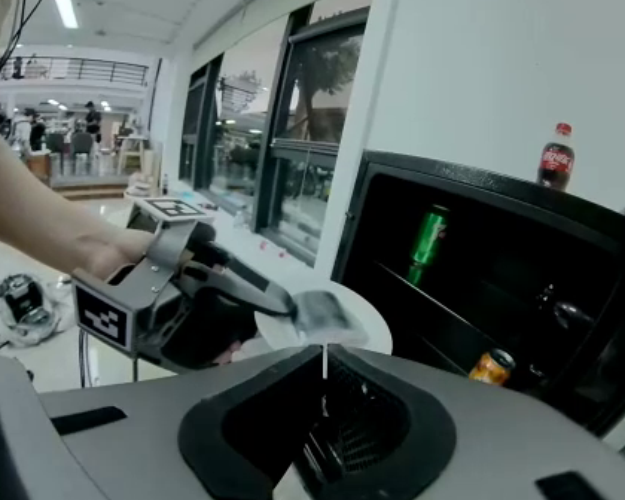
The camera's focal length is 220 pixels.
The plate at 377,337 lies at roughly 190mm from the camera.
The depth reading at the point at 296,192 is 1617mm.
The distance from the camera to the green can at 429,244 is 384mm.
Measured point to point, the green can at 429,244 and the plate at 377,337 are 264mm apart.
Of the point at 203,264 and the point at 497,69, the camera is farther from the point at 497,69.
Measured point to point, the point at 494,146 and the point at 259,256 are 1335mm apart.
